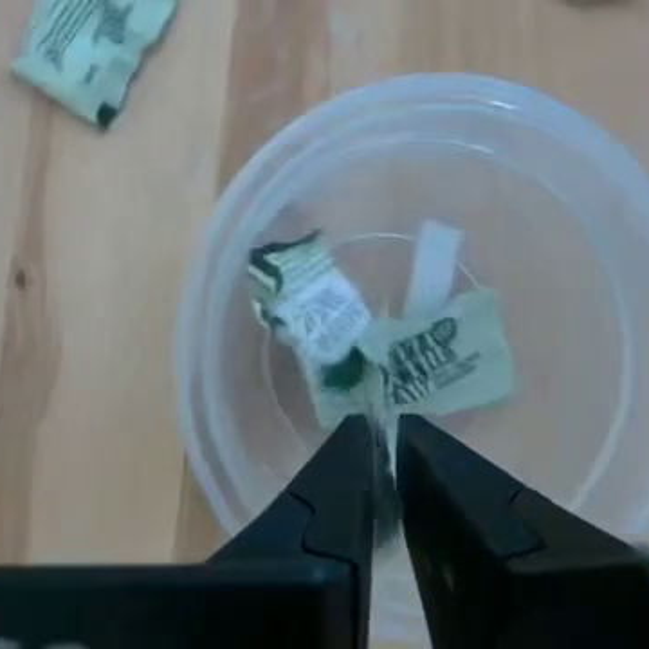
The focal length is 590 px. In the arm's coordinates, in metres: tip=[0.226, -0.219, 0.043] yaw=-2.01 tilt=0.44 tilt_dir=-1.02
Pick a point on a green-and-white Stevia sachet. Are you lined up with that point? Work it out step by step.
Green-and-white Stevia sachet: at (91, 36)
Going straight down, the gripper lands at: (327, 409)
Offset right in the image: about -0.056 m
Offset up in the image: about 0.091 m
Image right, in the arm's axes = (cos(yaw), sin(yaw)) = (cos(-2.01), sin(-2.01)) = (-0.425, -0.905)
Image up, in the arm's axes = (-sin(yaw), cos(yaw)) = (0.905, -0.425)
Move = offset right * image right + offset up * image up = -0.056 * (-0.425, -0.905) + 0.091 * (0.905, -0.425) = (0.106, 0.012) m
Goal = tip + move = (0.226, -0.219) + (0.106, 0.012) = (0.332, -0.207) m
Length of the move = sqrt(0.106^2 + 0.012^2) = 0.107 m
Lined up (within 0.02 m)? 0.107 >= 0.02, so no
